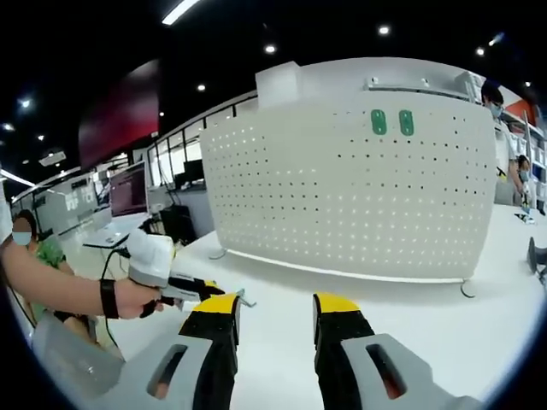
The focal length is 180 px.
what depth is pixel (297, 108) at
304 millimetres
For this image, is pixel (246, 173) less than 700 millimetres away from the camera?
yes
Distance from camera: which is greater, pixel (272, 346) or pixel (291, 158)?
pixel (291, 158)
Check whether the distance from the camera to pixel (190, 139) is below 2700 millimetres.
no
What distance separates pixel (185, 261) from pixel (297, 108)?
519 millimetres
